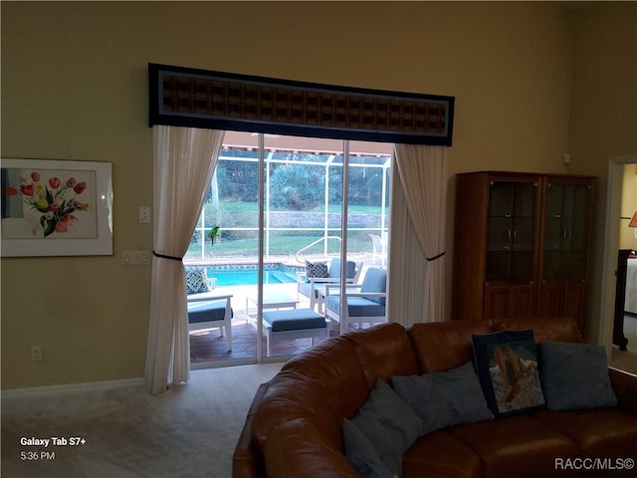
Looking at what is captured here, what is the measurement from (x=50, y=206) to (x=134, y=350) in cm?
135

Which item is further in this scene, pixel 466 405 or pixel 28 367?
pixel 28 367

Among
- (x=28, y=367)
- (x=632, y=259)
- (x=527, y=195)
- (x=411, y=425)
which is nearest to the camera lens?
(x=411, y=425)

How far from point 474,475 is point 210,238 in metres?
2.92

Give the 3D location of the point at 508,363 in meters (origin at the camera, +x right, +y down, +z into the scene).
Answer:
(1.13, 0.74, 2.68)

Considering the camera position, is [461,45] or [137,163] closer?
[137,163]

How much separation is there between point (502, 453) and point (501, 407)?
382mm

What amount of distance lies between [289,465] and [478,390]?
1576mm

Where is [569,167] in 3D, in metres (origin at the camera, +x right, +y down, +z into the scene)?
(2.90, -0.82, 5.21)

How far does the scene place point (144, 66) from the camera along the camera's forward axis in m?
3.68

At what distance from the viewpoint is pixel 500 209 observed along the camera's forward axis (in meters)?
4.52

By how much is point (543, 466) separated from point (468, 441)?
0.40 m

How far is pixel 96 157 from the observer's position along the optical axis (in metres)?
3.62

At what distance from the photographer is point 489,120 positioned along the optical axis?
16.0 feet

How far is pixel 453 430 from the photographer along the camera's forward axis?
2438 millimetres

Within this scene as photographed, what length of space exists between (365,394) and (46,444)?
208cm

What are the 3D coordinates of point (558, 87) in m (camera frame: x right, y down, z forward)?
(2.72, -1.72, 5.11)

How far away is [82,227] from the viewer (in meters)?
3.61

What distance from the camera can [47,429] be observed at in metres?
3.02

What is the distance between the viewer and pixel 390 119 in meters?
4.38

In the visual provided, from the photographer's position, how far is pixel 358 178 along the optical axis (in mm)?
4652

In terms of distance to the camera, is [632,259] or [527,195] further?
[632,259]

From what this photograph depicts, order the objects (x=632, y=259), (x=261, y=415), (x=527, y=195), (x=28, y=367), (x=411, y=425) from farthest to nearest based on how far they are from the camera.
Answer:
(x=632, y=259), (x=527, y=195), (x=28, y=367), (x=411, y=425), (x=261, y=415)
